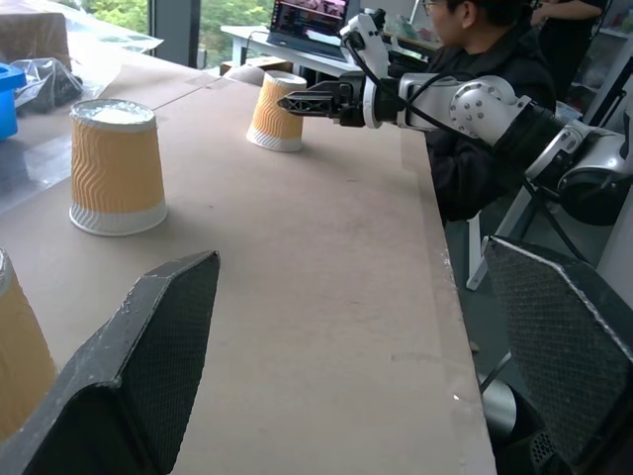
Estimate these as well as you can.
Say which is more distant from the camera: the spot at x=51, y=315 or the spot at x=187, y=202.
spot at x=187, y=202
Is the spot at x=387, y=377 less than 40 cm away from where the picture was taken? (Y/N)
Y
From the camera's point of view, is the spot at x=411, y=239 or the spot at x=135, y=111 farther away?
spot at x=411, y=239
